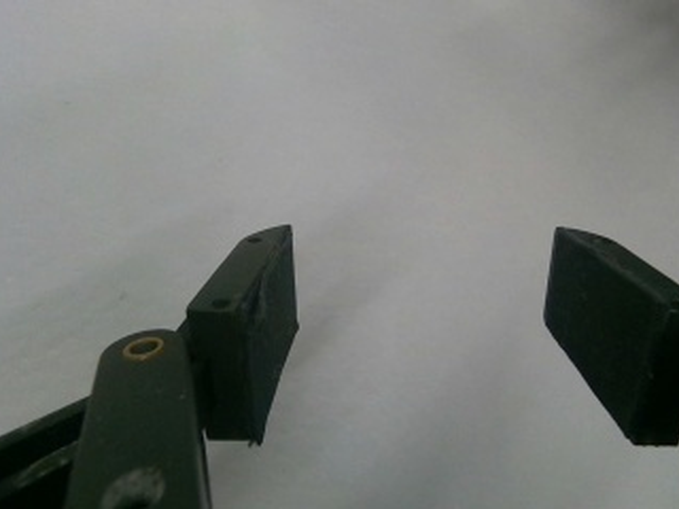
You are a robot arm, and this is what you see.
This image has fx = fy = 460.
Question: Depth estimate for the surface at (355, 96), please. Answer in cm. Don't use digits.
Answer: Eighteen centimetres.

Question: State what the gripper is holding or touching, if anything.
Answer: The gripper isn't holding anything, and nothing is between its fingers.

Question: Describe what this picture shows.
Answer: Two black gripper fingers, one with part of its linkage visible at the lower left, are seen against a plain, pale grey-white surface with soft shadows.

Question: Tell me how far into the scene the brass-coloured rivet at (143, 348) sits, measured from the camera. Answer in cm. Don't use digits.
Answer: Seven centimetres.

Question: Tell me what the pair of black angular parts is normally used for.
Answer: They are gripper fingers, used for grasping and holding objects.

